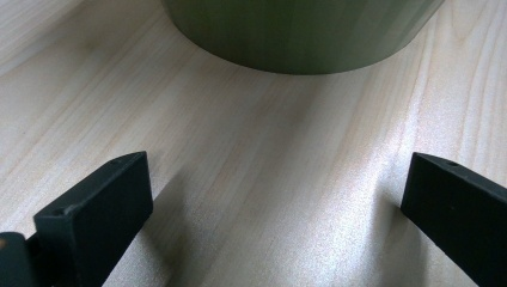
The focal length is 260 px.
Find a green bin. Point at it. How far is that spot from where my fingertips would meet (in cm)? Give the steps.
Where the fingertips would meet: at (277, 158), depth ≈ 11.2 cm
Green bin: at (299, 32), depth ≈ 10.3 cm
Ahead = object depth − fingertip depth = 10.3 − 11.2 = -0.9 cm
Right of the fingertips ≈ 0.8 cm
Down from the fingertips ≈ -5.1 cm
Total distance = √(ahead² + right² + down²) = √((-0.9)² + 0.8² + (-5.1)²) = 5.2 cm
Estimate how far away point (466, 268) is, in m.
0.06
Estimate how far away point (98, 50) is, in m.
0.13
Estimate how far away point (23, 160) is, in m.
0.10
